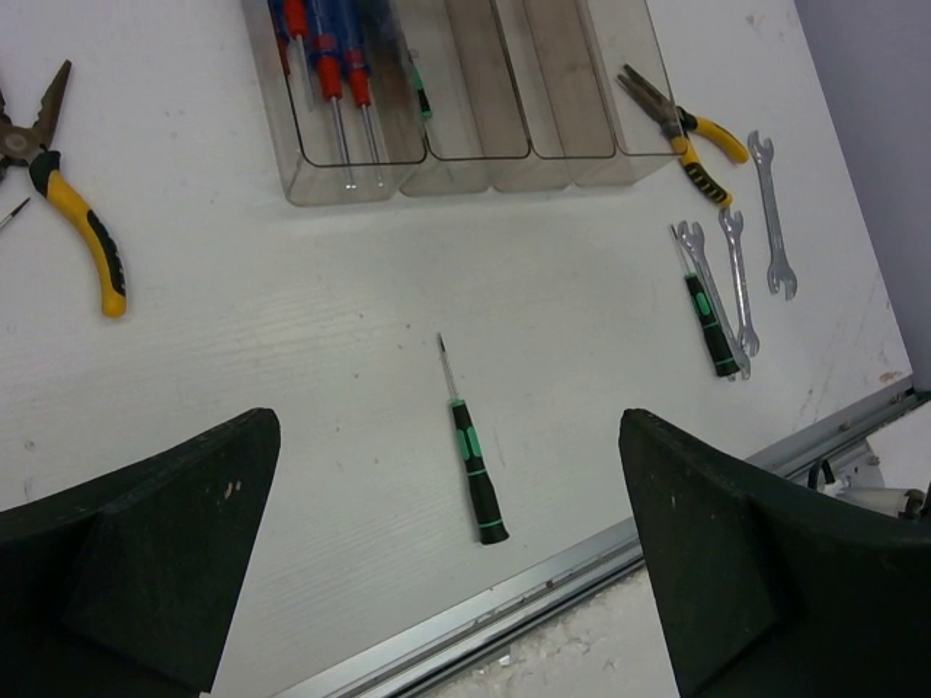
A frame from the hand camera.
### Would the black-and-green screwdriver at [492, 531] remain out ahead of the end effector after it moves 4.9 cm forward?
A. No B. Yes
B.

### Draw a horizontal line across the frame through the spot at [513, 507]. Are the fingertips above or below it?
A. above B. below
A.

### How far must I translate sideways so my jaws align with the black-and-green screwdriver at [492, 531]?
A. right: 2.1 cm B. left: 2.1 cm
A.

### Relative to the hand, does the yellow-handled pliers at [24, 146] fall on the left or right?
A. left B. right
A.

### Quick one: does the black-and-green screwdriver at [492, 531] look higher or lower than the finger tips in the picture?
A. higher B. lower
B.

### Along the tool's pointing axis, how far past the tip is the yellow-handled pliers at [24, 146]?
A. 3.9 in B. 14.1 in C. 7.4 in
C.

